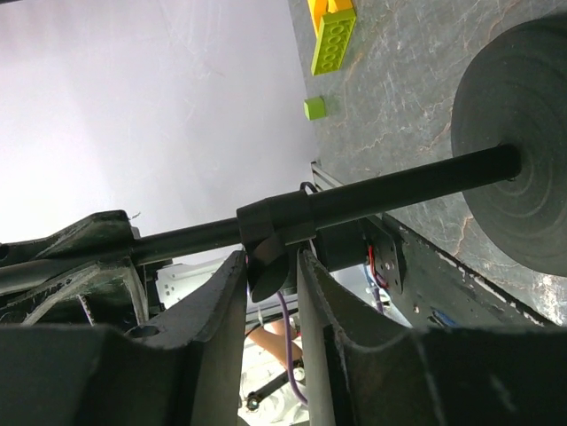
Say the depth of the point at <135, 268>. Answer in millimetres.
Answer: 166 mm
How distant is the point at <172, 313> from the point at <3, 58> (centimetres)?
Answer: 77.0 cm
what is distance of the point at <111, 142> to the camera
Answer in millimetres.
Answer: 702 mm
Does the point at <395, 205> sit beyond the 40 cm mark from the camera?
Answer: No
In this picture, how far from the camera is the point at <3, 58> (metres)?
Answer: 0.638 m
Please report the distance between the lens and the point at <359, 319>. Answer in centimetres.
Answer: 8.1 cm
